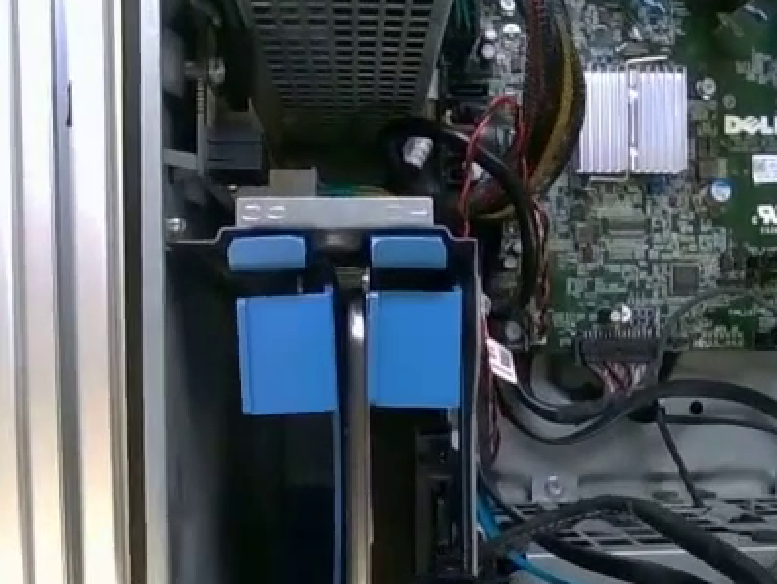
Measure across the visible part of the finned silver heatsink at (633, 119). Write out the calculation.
Physical size ≈ 4.5 cm
Edges: (633, 63), (633, 175)
Size in the image = 175 − 63 = 112 px
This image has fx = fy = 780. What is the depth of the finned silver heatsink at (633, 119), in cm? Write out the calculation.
Distance = focal length × physical size / size in the image = 780 × 4.5 / 112 = 31.3 cm
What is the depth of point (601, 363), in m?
0.314
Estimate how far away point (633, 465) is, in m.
0.329
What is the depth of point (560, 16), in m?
0.245
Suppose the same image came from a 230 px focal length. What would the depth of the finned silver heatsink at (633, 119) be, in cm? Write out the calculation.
Distance = focal length × physical size / size in the image = 230 × 4.5 / 112 = 9.2 cm
